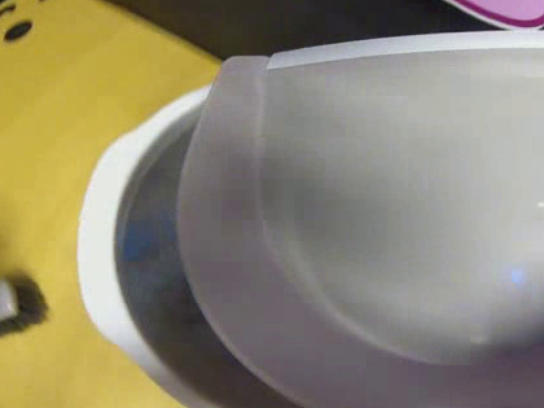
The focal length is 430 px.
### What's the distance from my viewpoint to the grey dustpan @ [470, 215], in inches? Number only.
4.9

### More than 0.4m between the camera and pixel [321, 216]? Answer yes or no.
No.

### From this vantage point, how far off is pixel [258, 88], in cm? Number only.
16.2

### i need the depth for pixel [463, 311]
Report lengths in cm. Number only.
12.2

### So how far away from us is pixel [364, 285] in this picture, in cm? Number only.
13.9

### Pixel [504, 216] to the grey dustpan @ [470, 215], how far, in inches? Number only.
0.4

